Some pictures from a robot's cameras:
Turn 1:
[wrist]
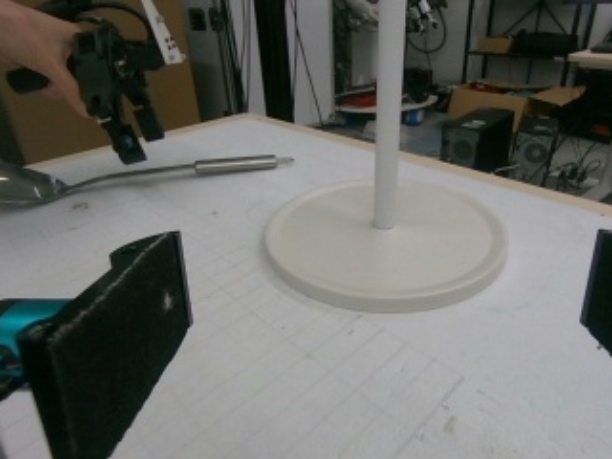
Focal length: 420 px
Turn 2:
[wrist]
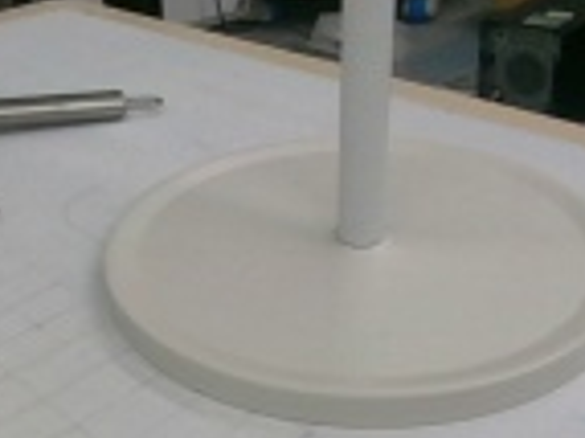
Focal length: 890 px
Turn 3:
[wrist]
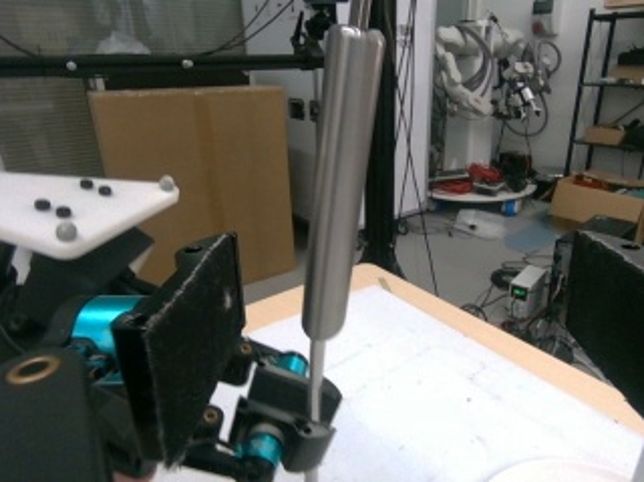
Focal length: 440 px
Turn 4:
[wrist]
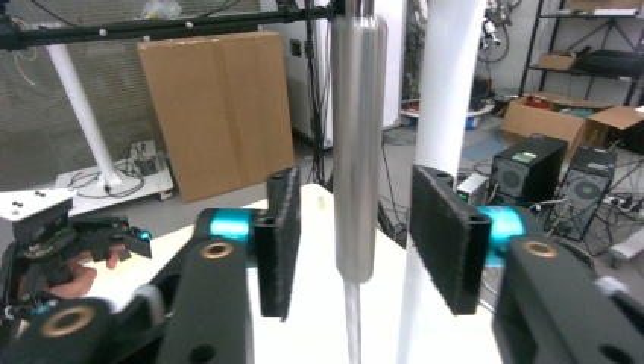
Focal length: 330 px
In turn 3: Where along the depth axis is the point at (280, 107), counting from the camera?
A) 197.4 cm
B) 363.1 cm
A) 197.4 cm
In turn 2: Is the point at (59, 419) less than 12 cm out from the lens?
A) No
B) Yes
A) No
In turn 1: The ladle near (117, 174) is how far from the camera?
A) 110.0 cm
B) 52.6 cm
B) 52.6 cm
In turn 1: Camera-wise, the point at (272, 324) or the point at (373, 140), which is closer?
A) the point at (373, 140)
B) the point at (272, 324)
B) the point at (272, 324)
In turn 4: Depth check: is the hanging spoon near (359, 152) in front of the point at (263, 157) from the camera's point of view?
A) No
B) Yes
B) Yes
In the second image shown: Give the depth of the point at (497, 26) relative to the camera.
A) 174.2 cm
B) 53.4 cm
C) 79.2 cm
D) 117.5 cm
A) 174.2 cm
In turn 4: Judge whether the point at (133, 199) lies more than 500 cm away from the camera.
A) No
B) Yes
A) No
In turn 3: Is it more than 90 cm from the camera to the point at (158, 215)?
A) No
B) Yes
B) Yes
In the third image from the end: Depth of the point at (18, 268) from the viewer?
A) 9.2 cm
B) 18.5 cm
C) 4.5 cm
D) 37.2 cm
D) 37.2 cm
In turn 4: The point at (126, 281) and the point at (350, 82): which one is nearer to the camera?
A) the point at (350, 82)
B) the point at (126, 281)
A) the point at (350, 82)
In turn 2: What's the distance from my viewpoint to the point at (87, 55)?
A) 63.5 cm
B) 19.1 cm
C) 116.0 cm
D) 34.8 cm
A) 63.5 cm
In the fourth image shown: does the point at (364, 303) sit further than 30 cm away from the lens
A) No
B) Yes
B) Yes
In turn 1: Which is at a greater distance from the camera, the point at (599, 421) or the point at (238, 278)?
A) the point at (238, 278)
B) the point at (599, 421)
A) the point at (238, 278)
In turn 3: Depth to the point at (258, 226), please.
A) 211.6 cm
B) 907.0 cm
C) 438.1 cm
A) 211.6 cm
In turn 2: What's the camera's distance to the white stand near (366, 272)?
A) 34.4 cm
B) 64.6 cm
A) 34.4 cm
